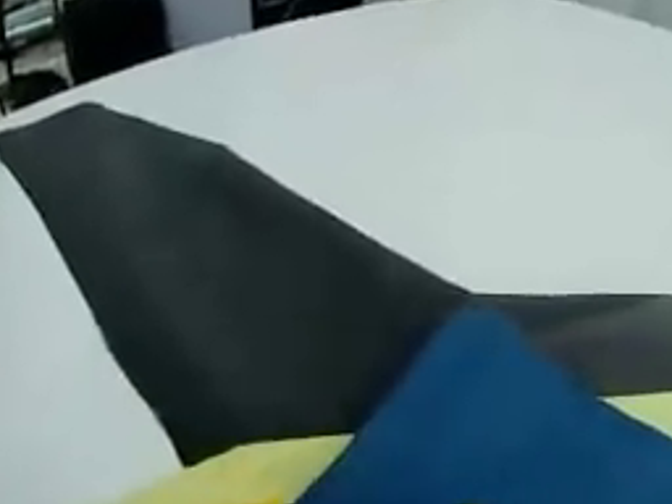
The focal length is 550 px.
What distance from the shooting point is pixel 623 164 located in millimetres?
302

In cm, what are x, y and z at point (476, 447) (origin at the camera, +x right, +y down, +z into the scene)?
(3.9, 5.4, 14.3)

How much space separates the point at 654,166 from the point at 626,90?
0.483ft

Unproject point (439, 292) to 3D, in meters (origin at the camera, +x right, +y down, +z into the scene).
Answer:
(0.037, 0.015, 0.198)

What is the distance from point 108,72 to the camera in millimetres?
2292

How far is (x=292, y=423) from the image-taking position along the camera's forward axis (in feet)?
0.510

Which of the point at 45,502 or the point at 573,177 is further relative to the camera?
the point at 573,177

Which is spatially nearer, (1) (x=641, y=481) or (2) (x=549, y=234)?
(1) (x=641, y=481)

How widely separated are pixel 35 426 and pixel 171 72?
1.157ft

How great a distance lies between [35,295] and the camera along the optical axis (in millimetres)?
212

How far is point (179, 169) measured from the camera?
28.2 cm

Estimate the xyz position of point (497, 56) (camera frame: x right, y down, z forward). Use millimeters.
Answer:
(147, -179, 471)

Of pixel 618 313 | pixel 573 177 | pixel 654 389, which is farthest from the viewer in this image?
pixel 573 177

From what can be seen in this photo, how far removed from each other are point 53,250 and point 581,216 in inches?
9.99

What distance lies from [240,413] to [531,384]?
0.286 ft

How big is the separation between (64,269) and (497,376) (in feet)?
0.606

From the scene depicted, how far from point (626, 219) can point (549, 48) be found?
1.059ft

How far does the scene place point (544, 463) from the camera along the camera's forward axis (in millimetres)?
138

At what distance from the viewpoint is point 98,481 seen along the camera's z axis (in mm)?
144

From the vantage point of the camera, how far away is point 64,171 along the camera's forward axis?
0.953ft

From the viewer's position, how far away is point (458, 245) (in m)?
0.236

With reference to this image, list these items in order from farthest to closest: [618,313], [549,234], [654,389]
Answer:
[549,234] → [618,313] → [654,389]
